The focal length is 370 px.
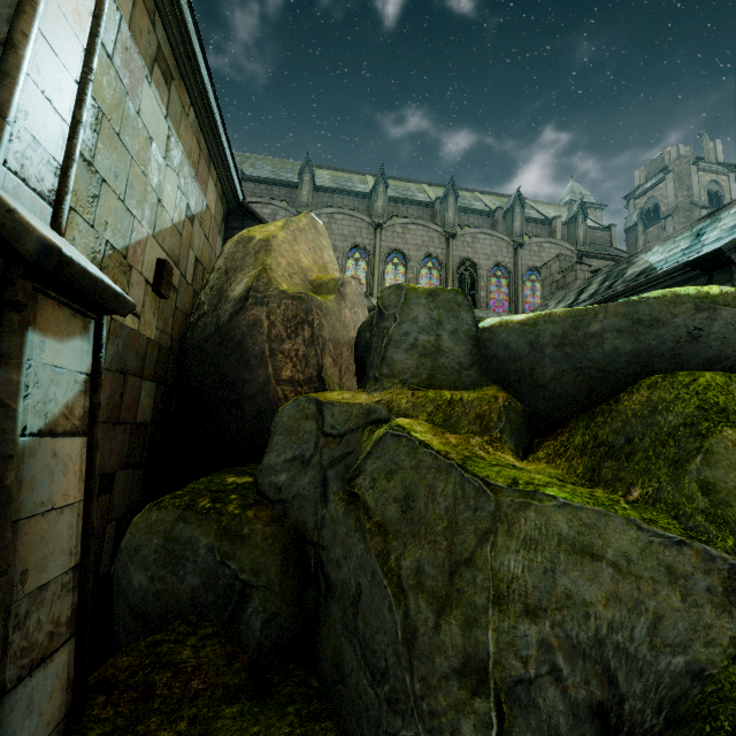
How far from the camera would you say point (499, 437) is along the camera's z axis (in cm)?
259

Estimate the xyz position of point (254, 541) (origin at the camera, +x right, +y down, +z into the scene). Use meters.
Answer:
(-0.93, 1.42, 3.01)

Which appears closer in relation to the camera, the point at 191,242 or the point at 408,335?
the point at 408,335

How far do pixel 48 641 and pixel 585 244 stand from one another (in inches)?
1524

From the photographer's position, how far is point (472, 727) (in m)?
1.29

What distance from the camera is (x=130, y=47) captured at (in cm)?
432

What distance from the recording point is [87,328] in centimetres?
222

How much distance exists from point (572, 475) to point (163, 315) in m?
5.95

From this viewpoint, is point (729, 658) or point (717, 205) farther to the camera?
point (717, 205)

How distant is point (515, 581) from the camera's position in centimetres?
146

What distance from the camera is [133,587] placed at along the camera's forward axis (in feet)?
10.4

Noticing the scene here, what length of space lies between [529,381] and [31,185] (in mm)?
3563

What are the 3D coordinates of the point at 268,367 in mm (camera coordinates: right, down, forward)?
(-1257, -7, 4648)

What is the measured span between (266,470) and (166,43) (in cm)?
613

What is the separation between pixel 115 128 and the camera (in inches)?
163

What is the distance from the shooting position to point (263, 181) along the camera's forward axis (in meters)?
32.1

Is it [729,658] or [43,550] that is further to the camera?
[43,550]

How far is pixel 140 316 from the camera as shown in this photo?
16.7 feet

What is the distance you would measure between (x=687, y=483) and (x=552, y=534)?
81 cm

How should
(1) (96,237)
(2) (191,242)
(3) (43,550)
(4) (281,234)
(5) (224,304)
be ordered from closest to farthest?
(3) (43,550) → (1) (96,237) → (5) (224,304) → (4) (281,234) → (2) (191,242)

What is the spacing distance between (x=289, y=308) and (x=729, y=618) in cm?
468

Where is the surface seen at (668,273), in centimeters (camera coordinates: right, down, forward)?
(685, -216, 838)

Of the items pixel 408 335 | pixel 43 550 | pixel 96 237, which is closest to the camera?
pixel 43 550
